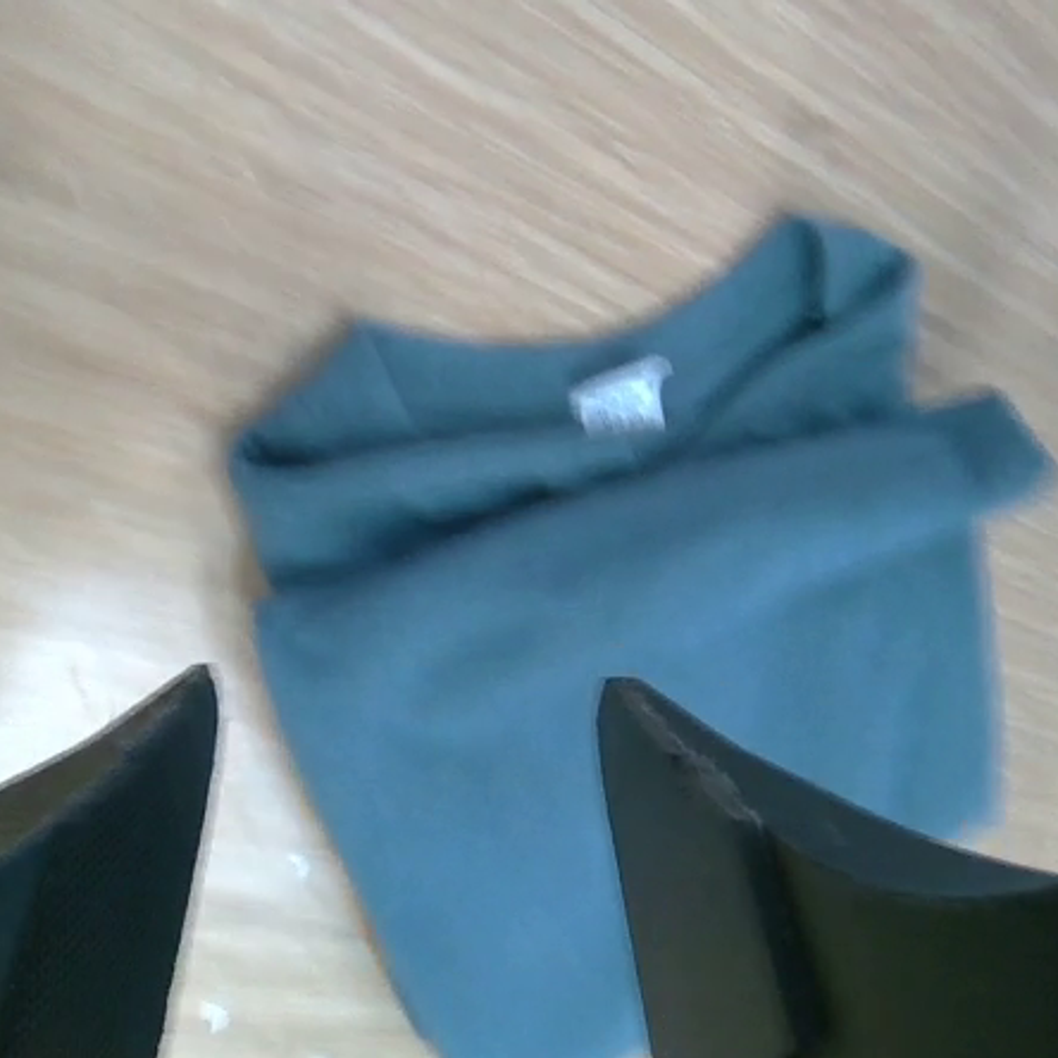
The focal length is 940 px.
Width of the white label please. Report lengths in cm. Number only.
2

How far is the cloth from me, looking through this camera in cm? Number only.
29

